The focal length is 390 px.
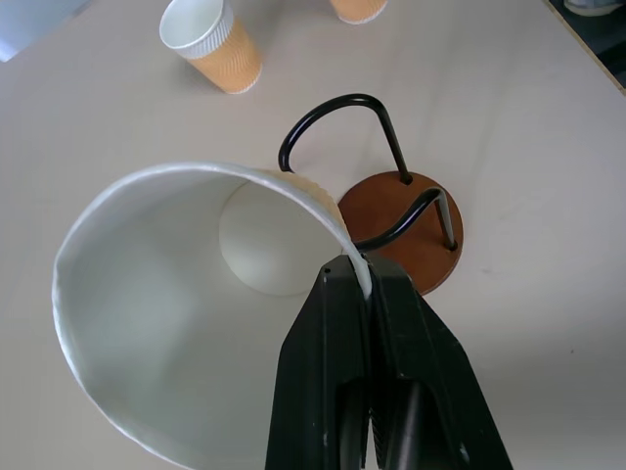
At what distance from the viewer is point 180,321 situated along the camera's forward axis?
0.124 meters

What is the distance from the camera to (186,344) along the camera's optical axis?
11.9 centimetres

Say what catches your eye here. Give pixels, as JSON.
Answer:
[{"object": "holder", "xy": [411, 225]}]

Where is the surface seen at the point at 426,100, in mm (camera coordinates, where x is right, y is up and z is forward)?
(92, 110, 310)

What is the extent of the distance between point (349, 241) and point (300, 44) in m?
0.351

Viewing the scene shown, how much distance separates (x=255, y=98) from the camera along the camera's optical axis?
37.8 cm

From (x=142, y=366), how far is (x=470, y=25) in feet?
1.134

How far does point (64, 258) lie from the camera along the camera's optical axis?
7.8 centimetres

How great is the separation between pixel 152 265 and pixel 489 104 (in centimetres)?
27.7

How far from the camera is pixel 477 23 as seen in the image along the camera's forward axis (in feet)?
1.023

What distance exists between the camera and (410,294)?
72mm

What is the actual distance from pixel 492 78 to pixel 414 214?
8.09 inches

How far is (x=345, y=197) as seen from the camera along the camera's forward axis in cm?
30.5

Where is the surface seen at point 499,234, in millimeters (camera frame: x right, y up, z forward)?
(129, 1, 266)

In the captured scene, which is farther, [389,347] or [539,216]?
[539,216]

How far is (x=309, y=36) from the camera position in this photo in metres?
0.373

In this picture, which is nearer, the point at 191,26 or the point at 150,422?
the point at 150,422

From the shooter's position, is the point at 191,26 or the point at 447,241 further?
the point at 191,26
